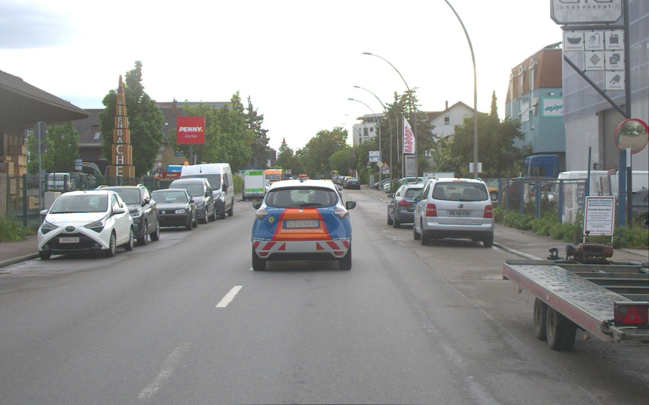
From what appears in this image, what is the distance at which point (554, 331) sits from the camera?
418 inches

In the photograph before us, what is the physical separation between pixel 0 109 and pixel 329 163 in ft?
132

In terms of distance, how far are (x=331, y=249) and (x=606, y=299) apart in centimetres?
892

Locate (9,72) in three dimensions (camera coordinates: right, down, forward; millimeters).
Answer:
(-15106, -6056, 55925)

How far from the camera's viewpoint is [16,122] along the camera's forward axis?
6074 cm

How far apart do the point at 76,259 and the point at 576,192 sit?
13097 millimetres

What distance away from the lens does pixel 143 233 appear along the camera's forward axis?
28.2 meters

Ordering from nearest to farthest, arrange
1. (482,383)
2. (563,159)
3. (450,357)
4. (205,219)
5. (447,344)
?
(482,383) < (450,357) < (447,344) < (205,219) < (563,159)

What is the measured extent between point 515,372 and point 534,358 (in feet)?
2.57

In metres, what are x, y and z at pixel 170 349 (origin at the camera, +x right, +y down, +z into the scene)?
(-1.38, 1.37, 10.52)

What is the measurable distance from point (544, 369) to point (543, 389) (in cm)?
117

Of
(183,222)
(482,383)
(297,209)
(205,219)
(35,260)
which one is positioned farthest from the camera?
(205,219)

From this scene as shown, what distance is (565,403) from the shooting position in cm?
804

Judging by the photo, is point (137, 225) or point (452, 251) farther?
point (137, 225)

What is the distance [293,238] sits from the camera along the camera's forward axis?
18.8 metres

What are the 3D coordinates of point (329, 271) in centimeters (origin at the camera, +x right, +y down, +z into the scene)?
(11, 120, 1914)

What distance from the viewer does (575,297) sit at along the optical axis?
10341mm

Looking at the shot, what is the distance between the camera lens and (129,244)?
86.0ft

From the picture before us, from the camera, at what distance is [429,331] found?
469 inches

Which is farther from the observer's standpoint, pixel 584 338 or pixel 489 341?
pixel 489 341

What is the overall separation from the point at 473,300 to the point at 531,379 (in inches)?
232

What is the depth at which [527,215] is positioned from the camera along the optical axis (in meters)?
36.4
